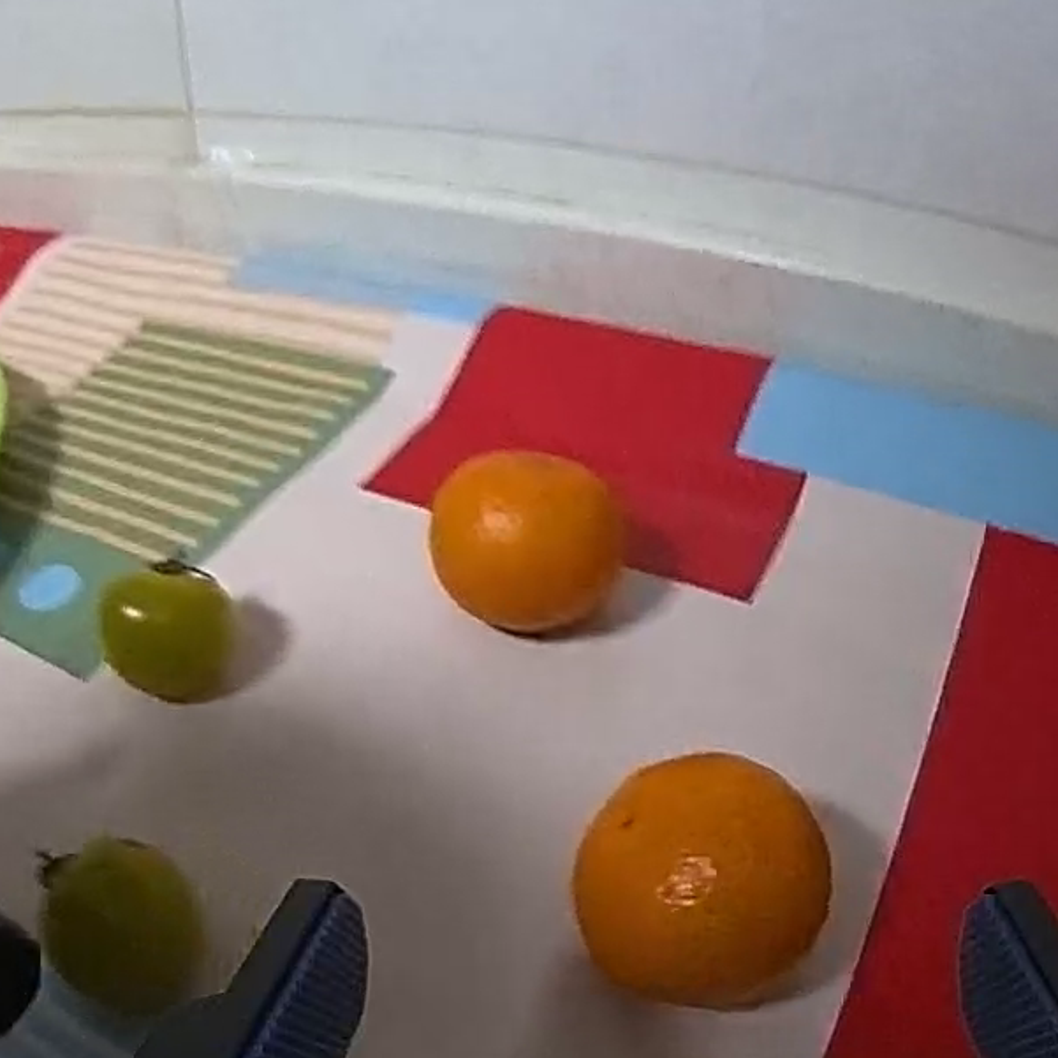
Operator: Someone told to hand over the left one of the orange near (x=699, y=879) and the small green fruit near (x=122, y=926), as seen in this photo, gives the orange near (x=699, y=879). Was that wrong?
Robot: Yes.
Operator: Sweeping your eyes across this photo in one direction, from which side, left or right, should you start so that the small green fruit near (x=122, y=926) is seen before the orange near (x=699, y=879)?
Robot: Left.
